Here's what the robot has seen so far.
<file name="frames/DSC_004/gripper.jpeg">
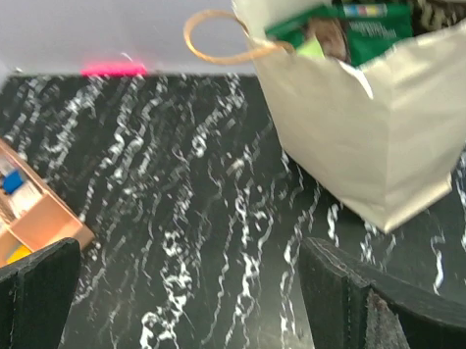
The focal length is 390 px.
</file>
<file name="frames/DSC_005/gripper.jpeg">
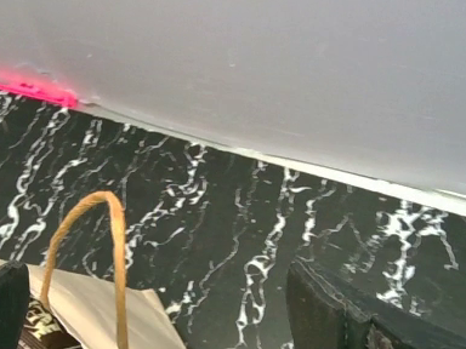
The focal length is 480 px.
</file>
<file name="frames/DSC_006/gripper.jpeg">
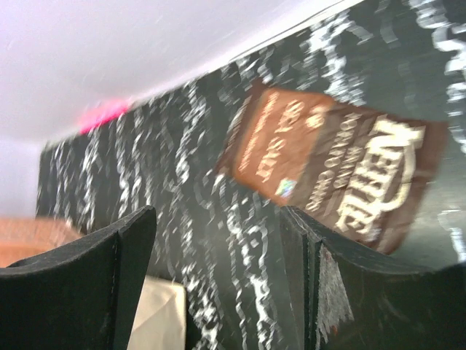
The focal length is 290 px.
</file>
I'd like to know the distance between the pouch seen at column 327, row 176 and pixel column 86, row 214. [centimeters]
57.4
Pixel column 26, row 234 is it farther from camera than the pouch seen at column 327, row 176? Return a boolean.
true
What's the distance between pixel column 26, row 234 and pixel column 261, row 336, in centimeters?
60.4
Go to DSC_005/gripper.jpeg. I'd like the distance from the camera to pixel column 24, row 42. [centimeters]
62.8
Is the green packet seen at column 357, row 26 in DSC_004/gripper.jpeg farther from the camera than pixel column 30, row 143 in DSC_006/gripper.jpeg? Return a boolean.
false
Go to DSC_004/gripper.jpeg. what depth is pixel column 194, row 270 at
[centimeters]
57.6
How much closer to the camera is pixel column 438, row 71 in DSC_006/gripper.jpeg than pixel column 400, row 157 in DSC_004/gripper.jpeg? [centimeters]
9.3
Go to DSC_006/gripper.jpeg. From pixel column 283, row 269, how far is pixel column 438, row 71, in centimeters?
32.0
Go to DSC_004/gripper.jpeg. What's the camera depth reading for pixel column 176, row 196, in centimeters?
65.6
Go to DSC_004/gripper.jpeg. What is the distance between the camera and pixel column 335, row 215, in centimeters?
58.3
